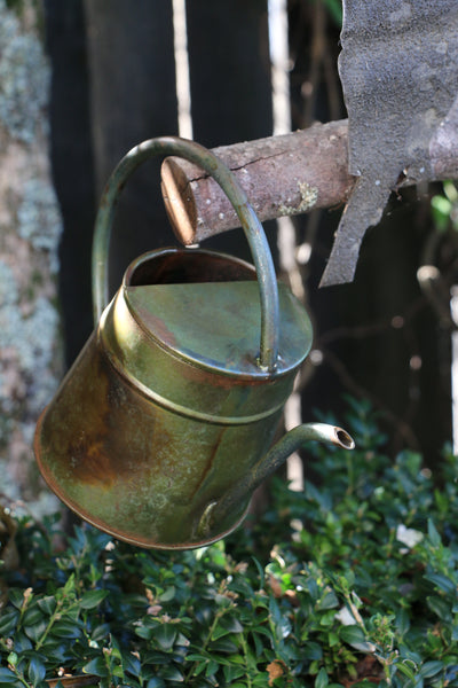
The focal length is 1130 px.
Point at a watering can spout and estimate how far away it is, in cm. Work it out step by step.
Pixel: (271, 467)
Opposite edges: (198, 526), (337, 425)
Size in pixels = sqrt((337 - 198)^2 + (526 - 425)^2) = 172 px
Physical size: about 11.7 cm
Distance = focal length * physical size / size in pixels = 1130 * 11.7 / 172 = 76.9 cm
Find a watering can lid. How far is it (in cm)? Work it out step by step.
Pixel: (219, 325)
Opposite edges: (129, 306), (310, 343)
Size in pixels = sqrt((310 - 129)^2 + (343 - 306)^2) = 185 px
Physical size: about 12.7 cm
Distance = focal length * physical size / size in pixels = 1130 * 12.7 / 185 = 77.6 cm
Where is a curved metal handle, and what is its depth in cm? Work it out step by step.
Pixel: (239, 208)
Opposite edges: (116, 166), (278, 311)
Size in pixels = sqrt((278 - 116)^2 + (311 - 166)^2) = 217 px
Physical size: about 14.5 cm
Distance = focal length * physical size / size in pixels = 1130 * 14.5 / 217 = 75.5 cm
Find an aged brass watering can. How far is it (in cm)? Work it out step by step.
Pixel: (179, 382)
Opposite edges: (144, 544), (223, 165)
Size in pixels = sqrt((223 - 144)^2 + (544 - 165)^2) = 387 px
Physical size: about 26.7 cm
Distance = focal length * physical size / size in pixels = 1130 * 26.7 / 387 = 78.0 cm
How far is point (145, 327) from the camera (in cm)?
75.9
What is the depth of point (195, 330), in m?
0.769
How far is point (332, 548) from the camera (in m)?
0.987
